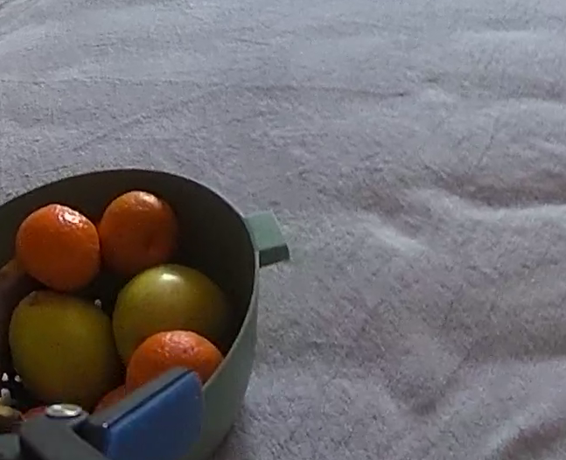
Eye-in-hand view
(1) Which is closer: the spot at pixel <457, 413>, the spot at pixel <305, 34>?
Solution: The spot at pixel <457, 413>.
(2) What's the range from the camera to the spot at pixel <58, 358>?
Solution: 31.0 centimetres.
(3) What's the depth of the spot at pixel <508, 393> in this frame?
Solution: 29.9 centimetres.
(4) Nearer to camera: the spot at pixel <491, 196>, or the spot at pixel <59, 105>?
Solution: The spot at pixel <491, 196>.
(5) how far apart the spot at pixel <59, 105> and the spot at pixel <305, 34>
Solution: 23.8 centimetres.
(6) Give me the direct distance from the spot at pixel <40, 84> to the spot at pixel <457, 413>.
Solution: 51.1 centimetres.
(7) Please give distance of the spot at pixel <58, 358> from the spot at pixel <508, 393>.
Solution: 22.2 centimetres.
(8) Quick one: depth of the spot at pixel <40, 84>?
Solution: 61.6 centimetres.
